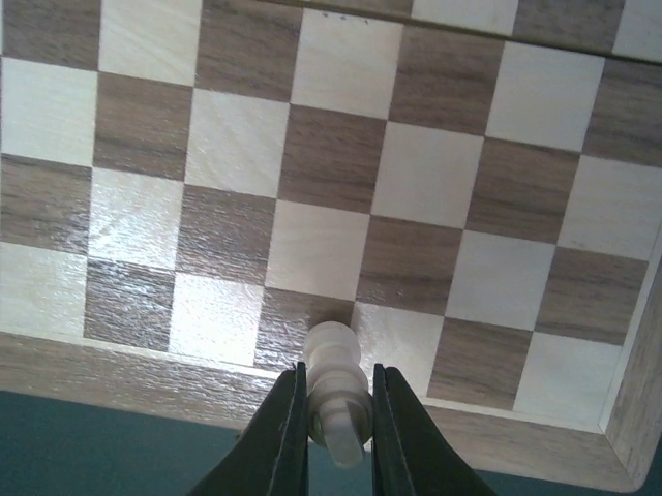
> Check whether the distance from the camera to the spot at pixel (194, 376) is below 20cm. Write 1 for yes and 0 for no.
1
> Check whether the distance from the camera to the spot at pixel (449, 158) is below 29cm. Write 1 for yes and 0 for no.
1
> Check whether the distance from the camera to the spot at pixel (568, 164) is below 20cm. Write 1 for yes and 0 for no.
1
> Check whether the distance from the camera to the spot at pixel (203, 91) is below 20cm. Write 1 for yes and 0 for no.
1
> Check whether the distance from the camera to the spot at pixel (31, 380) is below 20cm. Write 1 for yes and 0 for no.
1
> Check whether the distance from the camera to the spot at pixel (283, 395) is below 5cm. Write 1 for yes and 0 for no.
0
